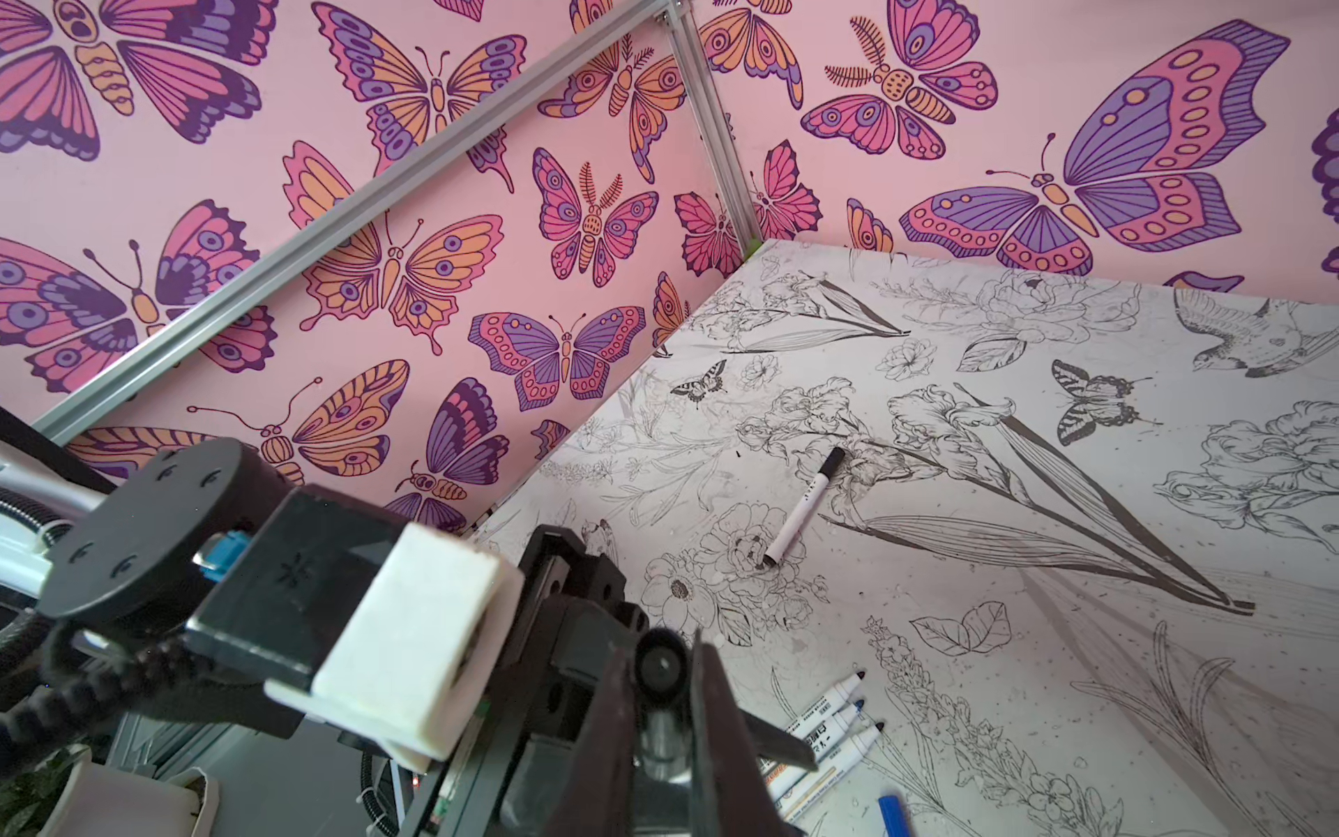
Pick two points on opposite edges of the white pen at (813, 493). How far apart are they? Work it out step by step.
Real size ≈ 14.0 cm
Endpoints: (764, 567), (843, 449)
Size in pixels = √((843 − 764)² + (567 − 449)²) = 142 px
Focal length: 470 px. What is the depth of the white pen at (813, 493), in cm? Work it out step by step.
Depth = focal length × real size / size in pixels = 470 × 14.0 / 142 = 46.3 cm
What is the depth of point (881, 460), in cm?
47.0
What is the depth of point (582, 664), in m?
0.141
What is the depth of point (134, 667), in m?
0.096
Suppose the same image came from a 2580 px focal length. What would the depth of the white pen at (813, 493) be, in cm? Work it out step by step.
Depth = focal length × real size / size in pixels = 2580 × 14.0 / 142 = 254.4 cm
